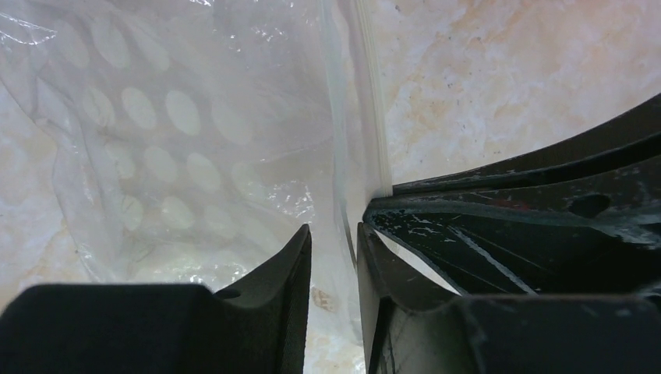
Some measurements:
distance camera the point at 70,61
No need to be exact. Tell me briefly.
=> 10 inches from the camera.
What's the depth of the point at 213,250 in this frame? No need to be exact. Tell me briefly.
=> Around 11 inches.
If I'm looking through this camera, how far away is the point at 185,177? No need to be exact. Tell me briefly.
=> Approximately 11 inches.
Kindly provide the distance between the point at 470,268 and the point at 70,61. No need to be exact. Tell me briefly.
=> The distance is about 12 inches.
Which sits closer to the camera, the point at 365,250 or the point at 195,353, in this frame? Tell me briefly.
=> Should be the point at 195,353.
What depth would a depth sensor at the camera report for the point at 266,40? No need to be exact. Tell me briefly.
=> Depth: 11 inches.
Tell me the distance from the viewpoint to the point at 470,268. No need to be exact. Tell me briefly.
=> I'd estimate 5 inches.
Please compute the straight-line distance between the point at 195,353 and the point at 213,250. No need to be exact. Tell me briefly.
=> Somewhere around 11 inches.
